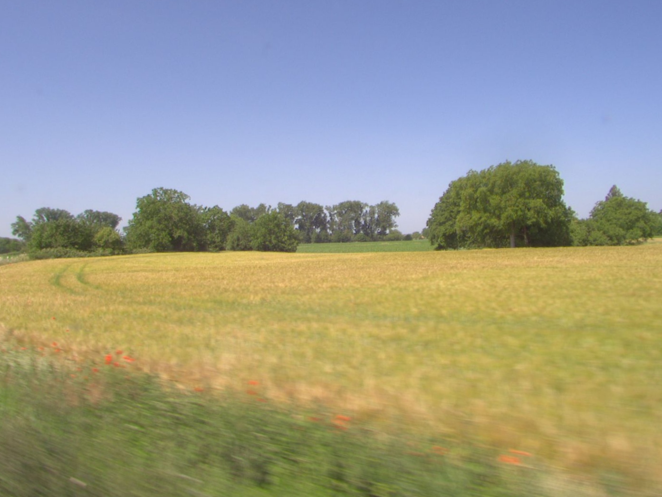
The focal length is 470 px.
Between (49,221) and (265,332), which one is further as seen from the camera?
(49,221)

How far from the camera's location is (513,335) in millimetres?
8992

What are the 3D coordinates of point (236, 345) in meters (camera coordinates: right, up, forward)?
(-1.87, -1.83, 9.10)

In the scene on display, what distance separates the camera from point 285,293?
1807 centimetres

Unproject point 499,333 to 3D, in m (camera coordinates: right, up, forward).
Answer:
(3.35, -1.62, 9.44)

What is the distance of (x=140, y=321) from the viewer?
39.6 ft

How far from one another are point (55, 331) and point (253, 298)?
7792mm

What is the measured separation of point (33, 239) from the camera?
7435cm

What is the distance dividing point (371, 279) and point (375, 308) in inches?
388

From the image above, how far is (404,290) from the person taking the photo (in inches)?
716

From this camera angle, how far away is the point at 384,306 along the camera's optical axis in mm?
14175

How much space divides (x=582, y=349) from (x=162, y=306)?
11.3 meters

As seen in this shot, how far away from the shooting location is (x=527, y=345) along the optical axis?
8.17 meters

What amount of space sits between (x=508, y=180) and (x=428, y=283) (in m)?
63.8

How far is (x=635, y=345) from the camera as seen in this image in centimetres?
790

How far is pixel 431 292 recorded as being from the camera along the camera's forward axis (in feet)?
53.5

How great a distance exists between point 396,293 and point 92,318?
32.7 ft

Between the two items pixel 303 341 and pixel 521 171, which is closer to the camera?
pixel 303 341

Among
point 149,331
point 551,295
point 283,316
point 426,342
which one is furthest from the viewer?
point 551,295

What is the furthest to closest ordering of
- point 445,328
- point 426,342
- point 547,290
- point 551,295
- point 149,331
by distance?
point 547,290
point 551,295
point 149,331
point 445,328
point 426,342

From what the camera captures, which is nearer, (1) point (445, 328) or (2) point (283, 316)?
(1) point (445, 328)

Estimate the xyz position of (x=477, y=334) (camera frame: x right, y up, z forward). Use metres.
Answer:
(2.73, -1.55, 8.86)

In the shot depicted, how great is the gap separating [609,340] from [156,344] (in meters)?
8.34
